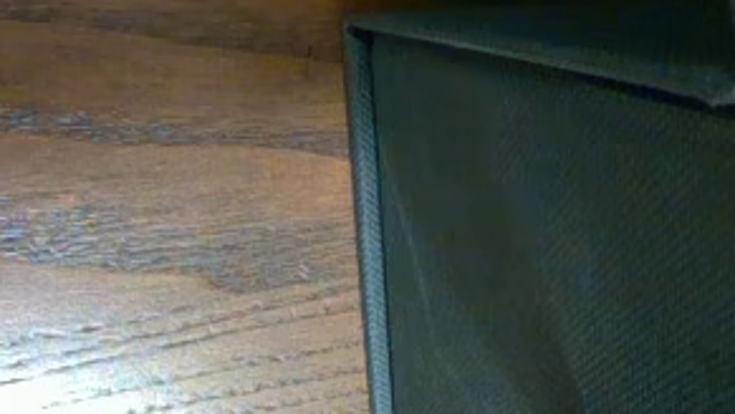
Operator: Please tell me the depth of the spot at pixel (726, 200) as seen from the camera. [millimeters]
Robot: 66
Operator: Judging by depth only, is the spot at pixel (130, 200) nearer to the viewer than the spot at pixel (511, 165)?
Robot: no
Operator: How far does the camera sit from the spot at pixel (59, 223)? [millimeters]
Robot: 120
